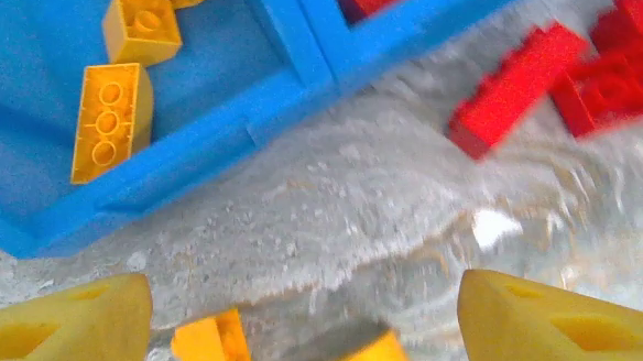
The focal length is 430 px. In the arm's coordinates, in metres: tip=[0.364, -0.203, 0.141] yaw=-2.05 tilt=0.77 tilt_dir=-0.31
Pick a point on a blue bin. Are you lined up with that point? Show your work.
Blue bin: at (10, 69)
Where the gripper would land if lowered vertically: (343, 284)
Error right in the image ≈ -0.166 m
Error up in the image ≈ 0.105 m
Image right, in the arm's axes = (cos(yaw), sin(yaw)) = (cos(-2.05), sin(-2.05)) = (-0.461, -0.887)
Image up, in the arm's axes = (-sin(yaw), cos(yaw)) = (0.887, -0.461)
Move = error right × image right + error up × image up = -0.166 × (-0.461, -0.887) + 0.105 × (0.887, -0.461) = (0.170, 0.099) m
New position = tip + move = (0.364, -0.203) + (0.170, 0.099) = (0.534, -0.104) m
Length of the move = √(0.170² + 0.099²) = 0.197 m
Lined up (within 0.02 m)? 0.197 ≥ 0.02, so no
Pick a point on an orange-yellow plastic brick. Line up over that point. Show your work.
Orange-yellow plastic brick: at (118, 94)
Where the gripper would land if lowered vertically: (343, 284)
Error right in the image ≈ -0.114 m
Error up in the image ≈ 0.095 m
Image right, in the arm's axes = (cos(yaw), sin(yaw)) = (cos(-2.05), sin(-2.05)) = (-0.461, -0.887)
Image up, in the arm's axes = (-sin(yaw), cos(yaw)) = (0.887, -0.461)
Move = error right × image right + error up × image up = -0.114 × (-0.461, -0.887) + 0.095 × (0.887, -0.461) = (0.137, 0.057) m
New position = tip + move = (0.364, -0.203) + (0.137, 0.057) = (0.501, -0.146) m
Length of the move = √(0.137² + 0.057²) = 0.148 m
Lined up to begin with (within 0.02 m)? 0.148 ≥ 0.02, so no
